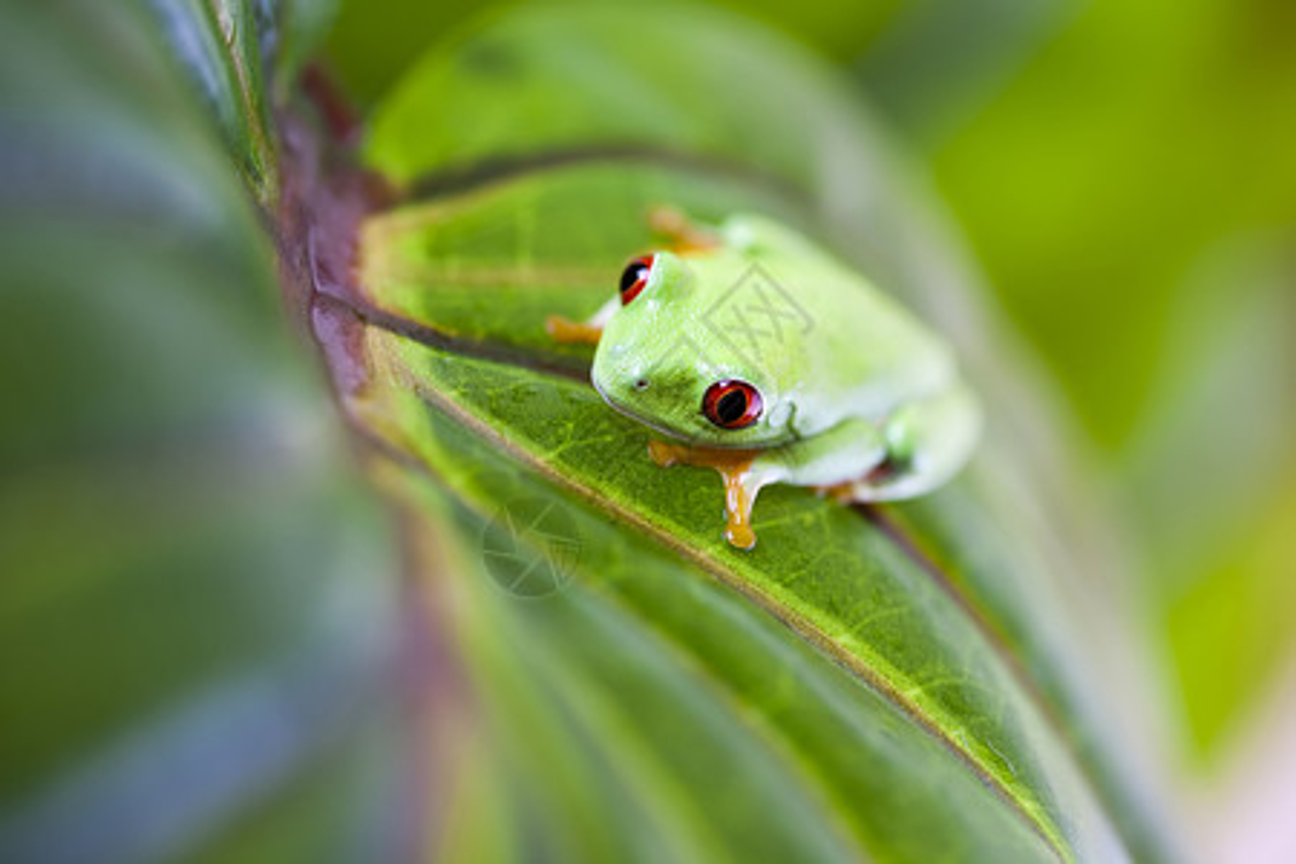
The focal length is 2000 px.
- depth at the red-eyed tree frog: 0.190 m
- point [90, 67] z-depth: 0.140 m
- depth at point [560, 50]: 0.212 m
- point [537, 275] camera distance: 0.183 m
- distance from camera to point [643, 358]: 0.179 m
